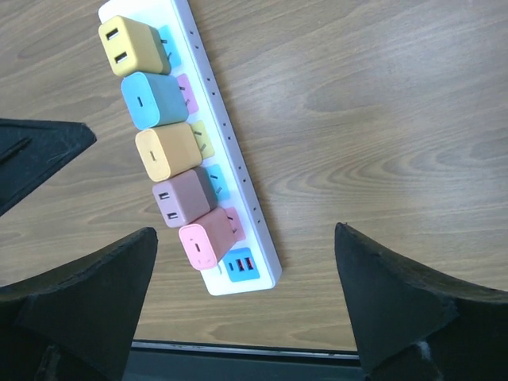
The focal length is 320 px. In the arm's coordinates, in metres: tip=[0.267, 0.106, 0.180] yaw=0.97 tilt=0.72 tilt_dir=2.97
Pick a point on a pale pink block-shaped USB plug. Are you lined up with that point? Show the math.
Pale pink block-shaped USB plug: pixel (207, 238)
Spot straight below the gripper: (309, 176)
Gap right in the image ≈ -0.071 m
Gap up in the image ≈ -0.044 m
Image right, in the arm's axes = (cos(yaw), sin(yaw)) = (cos(0.97), sin(0.97)) = (0.565, 0.825)
Image up, in the arm's axes = (-sin(yaw), cos(yaw)) = (-0.825, 0.565)
Move = gap right × image right + gap up × image up = -0.071 × (0.565, 0.825) + (-0.044) × (-0.825, 0.565) = (-0.004, -0.083) m
Target = tip + move = (0.267, 0.106) + (-0.004, -0.083) = (0.263, 0.023) m
Length of the move = √((-0.004)² + (-0.083)²) = 0.083 m
Lined up (within 0.02 m)? 0.083 ≥ 0.02, so no
